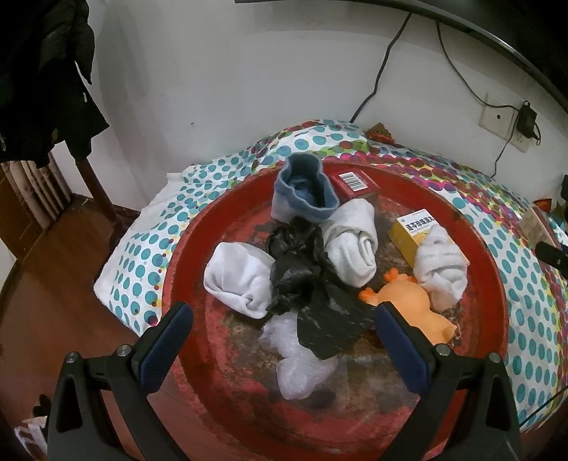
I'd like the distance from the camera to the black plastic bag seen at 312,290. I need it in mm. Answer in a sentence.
Relative to the camera, the black plastic bag seen at 312,290 sits at a depth of 139 mm.
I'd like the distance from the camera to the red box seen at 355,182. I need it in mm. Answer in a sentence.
Relative to the camera, the red box seen at 355,182 sits at a depth of 223 mm.
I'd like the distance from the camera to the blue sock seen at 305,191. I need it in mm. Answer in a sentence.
Relative to the camera, the blue sock seen at 305,191 sits at a depth of 186 mm.
